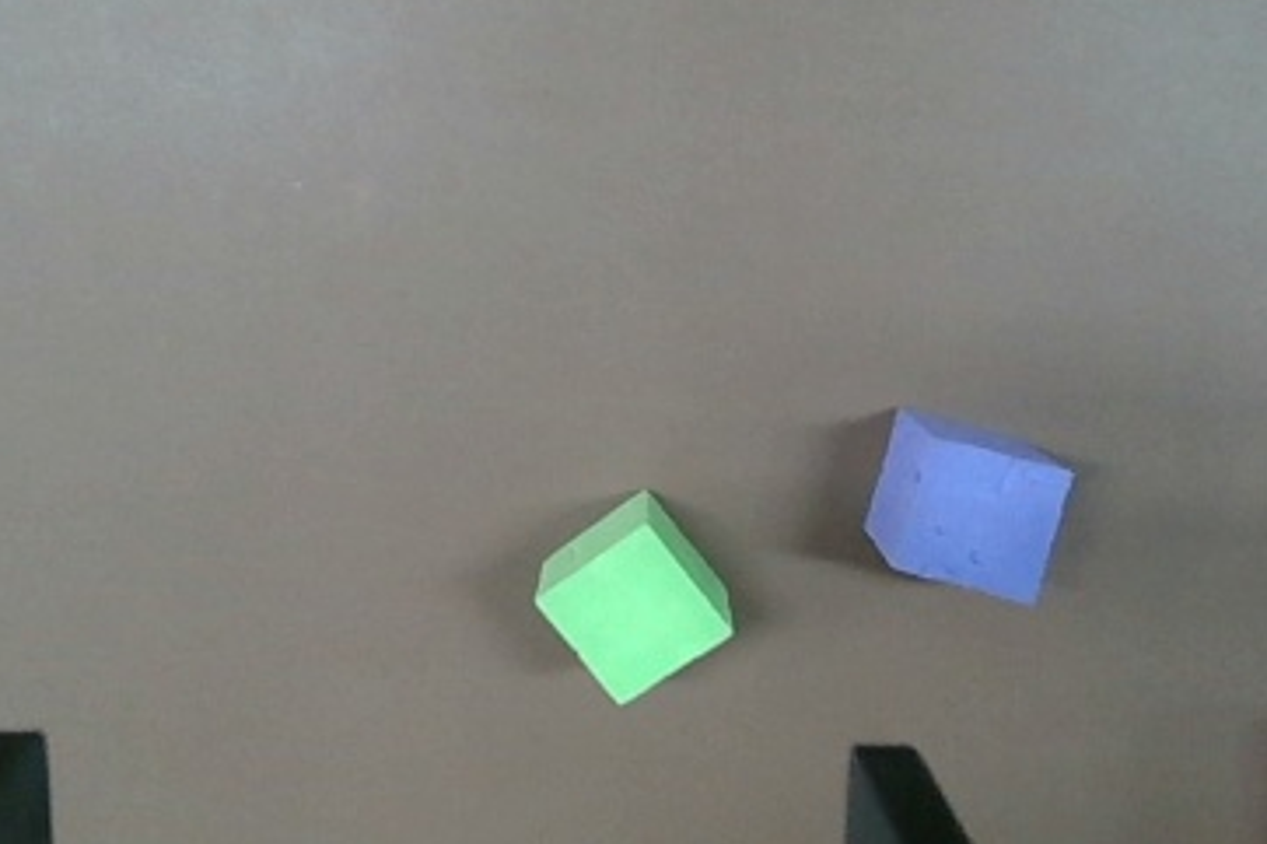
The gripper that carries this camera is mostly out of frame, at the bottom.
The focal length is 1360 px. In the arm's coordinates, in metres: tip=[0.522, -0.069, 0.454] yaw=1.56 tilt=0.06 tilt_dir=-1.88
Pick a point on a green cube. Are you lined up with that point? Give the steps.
Green cube: pixel (631, 593)
Going straight down, the gripper lands at: (571, 367)
Offset right in the picture ≈ 0.025 m
Offset up in the picture ≈ -0.089 m
Picture right, in the arm's axes = (cos(yaw), sin(yaw)) = (cos(1.56), sin(1.56)) = (0.011, 1.000)
Picture up, in the arm's axes = (-sin(yaw), cos(yaw)) = (-1.000, 0.011)
Move = offset right * picture right + offset up * picture up = 0.025 * (0.011, 1.000) + (-0.089) * (-1.000, 0.011) = (0.089, 0.024) m
Target = tip + move = (0.522, -0.069) + (0.089, 0.024) = (0.611, -0.045) m
Length of the move = sqrt(0.089^2 + 0.024^2) = 0.092 m
Lined up (within 0.02 m)? 0.092 >= 0.02, so no
